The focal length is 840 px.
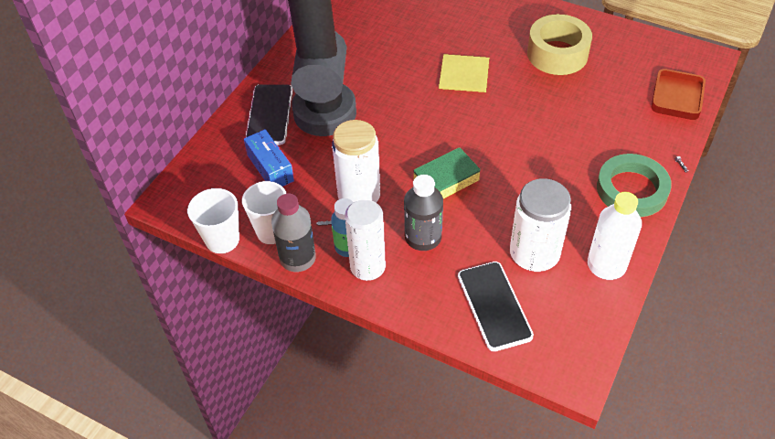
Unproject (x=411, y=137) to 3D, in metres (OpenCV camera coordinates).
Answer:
(0.042, -0.140, 1.448)

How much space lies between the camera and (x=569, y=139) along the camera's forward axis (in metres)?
1.436

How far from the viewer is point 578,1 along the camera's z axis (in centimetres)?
310.1

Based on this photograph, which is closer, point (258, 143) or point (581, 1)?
point (258, 143)

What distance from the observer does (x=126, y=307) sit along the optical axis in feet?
7.650

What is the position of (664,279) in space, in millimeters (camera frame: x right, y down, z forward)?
(770, 166, 2345)

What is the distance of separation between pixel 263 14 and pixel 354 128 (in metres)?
0.395

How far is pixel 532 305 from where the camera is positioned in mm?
1235

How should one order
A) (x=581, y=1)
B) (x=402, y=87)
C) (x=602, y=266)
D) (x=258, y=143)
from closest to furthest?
(x=602, y=266), (x=258, y=143), (x=402, y=87), (x=581, y=1)

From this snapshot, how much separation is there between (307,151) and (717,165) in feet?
5.373

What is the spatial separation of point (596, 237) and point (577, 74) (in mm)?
430

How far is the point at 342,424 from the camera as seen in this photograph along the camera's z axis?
2104mm

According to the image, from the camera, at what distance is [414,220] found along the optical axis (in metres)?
1.246

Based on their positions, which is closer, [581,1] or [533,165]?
[533,165]

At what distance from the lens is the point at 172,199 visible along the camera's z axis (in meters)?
1.376

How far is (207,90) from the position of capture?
1.451 m

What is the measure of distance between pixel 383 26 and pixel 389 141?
0.302m
